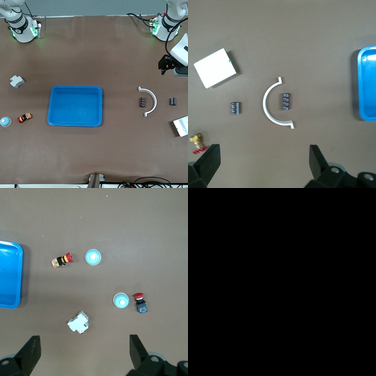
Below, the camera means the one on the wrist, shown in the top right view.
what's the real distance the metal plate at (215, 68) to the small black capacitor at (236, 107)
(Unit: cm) 16.4 centimeters
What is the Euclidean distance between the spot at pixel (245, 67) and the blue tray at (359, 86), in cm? 42.1 centimeters
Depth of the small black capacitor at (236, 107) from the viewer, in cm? 56.6 centimeters
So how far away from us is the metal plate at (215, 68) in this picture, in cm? 54.1 centimeters
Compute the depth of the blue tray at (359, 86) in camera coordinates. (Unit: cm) 54.6 centimeters
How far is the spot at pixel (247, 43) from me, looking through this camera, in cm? 56.8 centimeters
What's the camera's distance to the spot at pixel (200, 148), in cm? 58.8 centimeters
